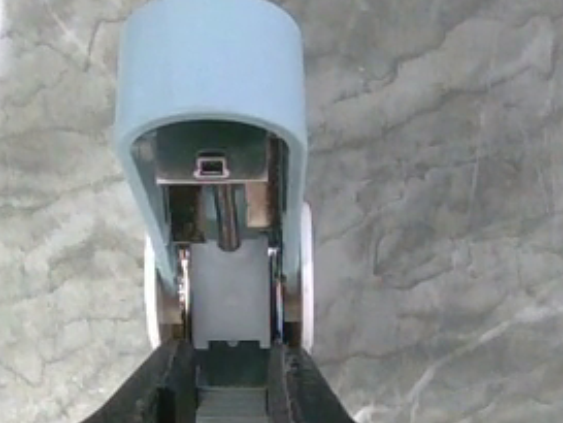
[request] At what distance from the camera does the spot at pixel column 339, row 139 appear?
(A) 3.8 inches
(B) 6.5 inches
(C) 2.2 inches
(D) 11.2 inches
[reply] B
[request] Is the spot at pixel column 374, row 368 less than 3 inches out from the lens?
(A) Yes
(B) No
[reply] B
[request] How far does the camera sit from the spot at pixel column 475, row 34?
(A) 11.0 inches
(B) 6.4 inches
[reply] B
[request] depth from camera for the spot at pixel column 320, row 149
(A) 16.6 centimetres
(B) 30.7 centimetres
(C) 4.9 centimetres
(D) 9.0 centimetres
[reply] A
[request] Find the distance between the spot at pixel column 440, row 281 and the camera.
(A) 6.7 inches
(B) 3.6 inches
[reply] A
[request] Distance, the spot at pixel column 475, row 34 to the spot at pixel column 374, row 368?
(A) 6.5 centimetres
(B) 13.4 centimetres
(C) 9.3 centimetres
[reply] A
